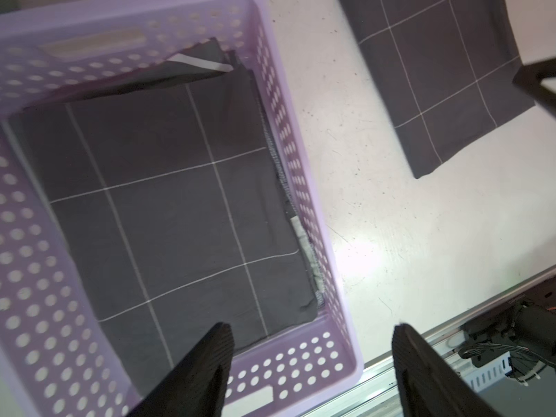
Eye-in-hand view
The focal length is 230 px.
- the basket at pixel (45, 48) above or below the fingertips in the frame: above
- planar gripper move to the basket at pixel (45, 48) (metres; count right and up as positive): (-0.18, 0.11)
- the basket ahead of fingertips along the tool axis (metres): 0.13
